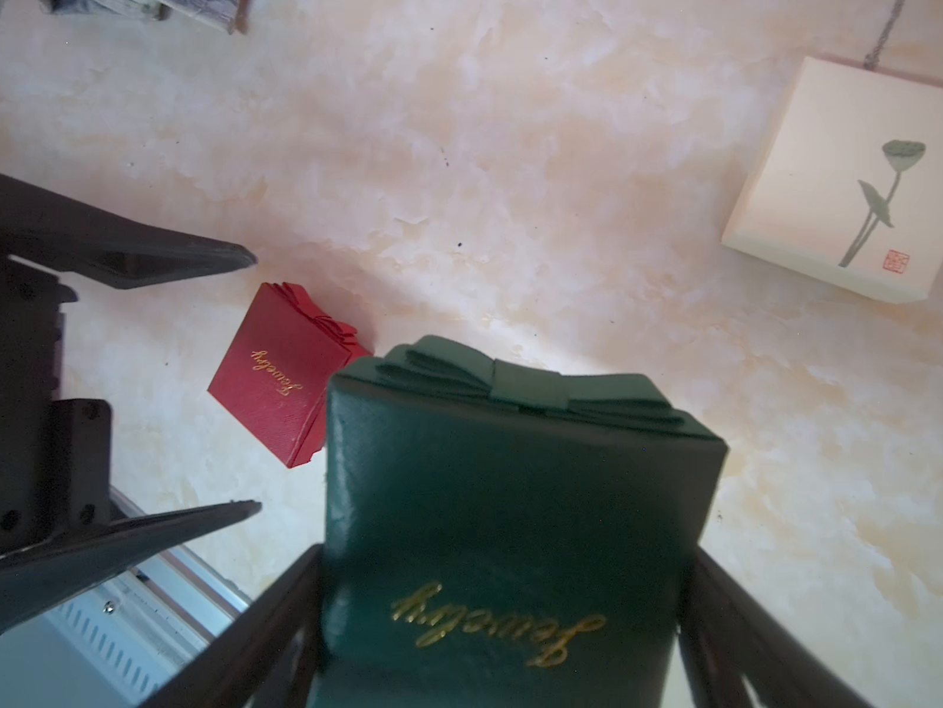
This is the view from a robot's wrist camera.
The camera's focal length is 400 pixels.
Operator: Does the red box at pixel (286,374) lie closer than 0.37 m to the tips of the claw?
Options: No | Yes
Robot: Yes
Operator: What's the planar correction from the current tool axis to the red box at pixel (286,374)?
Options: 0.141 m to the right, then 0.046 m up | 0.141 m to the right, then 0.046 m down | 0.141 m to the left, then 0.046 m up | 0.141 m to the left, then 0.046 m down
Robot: 0.141 m to the left, then 0.046 m down
